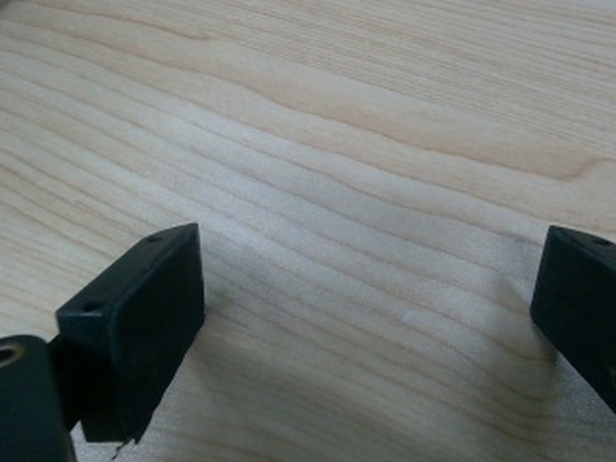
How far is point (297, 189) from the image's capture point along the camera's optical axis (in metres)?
0.12

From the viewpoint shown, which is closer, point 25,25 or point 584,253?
point 584,253

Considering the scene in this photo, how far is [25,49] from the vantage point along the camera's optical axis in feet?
0.49

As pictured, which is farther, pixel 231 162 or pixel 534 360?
pixel 231 162

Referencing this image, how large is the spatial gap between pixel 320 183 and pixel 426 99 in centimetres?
4.7

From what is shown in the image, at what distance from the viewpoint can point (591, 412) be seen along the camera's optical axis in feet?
0.29

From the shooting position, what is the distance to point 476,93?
0.13 m

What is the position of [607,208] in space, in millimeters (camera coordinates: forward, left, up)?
(110, -82, 6)

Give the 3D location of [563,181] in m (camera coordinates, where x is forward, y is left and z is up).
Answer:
(0.115, -0.073, 0.014)

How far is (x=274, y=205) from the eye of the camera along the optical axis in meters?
0.12

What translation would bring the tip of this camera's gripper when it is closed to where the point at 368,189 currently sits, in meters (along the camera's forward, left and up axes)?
(0.005, -0.003, 0.020)

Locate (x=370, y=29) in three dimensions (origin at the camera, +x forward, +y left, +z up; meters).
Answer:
(0.148, -0.023, 0.072)

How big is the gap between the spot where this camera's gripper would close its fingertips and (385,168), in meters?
0.03

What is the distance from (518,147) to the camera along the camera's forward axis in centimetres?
12.2

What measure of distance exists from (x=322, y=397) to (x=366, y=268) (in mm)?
33

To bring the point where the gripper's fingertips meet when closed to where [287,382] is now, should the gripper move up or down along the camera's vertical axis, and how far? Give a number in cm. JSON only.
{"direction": "down", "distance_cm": 2.5}

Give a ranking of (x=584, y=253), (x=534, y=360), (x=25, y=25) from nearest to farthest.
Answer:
(x=584, y=253) → (x=534, y=360) → (x=25, y=25)

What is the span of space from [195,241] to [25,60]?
0.372 ft

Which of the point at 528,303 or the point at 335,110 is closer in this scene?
the point at 528,303

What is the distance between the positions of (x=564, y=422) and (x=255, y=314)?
73mm

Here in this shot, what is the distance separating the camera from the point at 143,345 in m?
0.07

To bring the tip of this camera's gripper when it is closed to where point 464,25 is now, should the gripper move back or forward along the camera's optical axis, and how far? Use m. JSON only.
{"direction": "forward", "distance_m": 0.036}

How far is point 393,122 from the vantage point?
12.8 cm

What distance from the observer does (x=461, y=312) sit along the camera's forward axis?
9.9 cm

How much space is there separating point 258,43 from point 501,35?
86 mm

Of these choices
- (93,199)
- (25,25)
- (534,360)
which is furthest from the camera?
(25,25)
